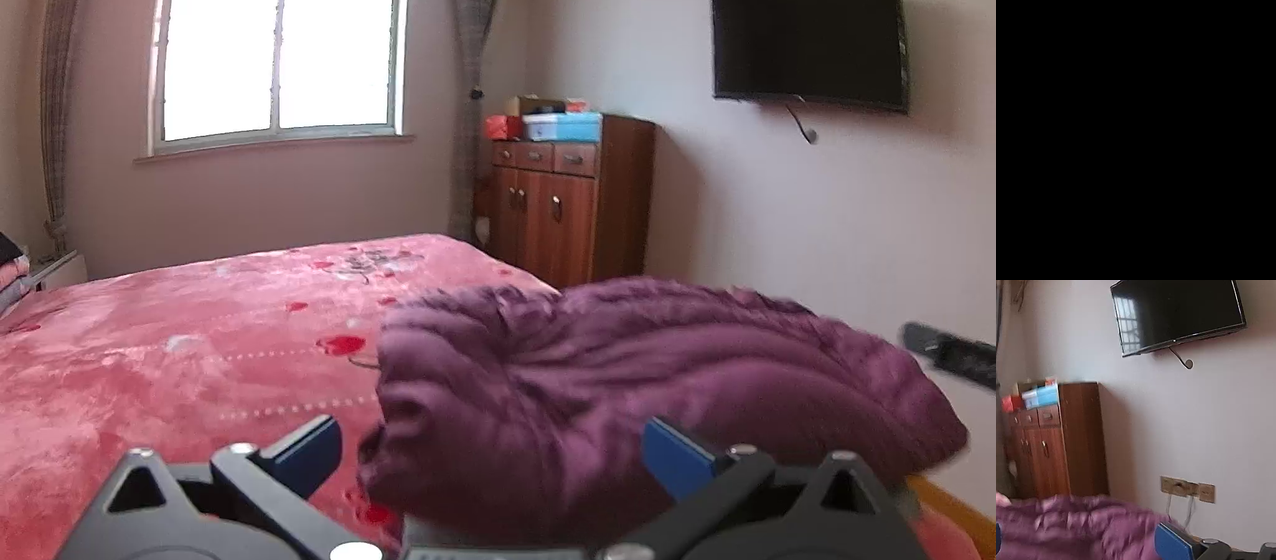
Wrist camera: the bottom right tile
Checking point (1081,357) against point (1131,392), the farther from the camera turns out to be point (1081,357).
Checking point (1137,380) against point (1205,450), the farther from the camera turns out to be point (1137,380).
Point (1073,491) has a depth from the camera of one hundred forty-eight centimetres.
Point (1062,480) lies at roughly one hundred forty-nine centimetres from the camera.
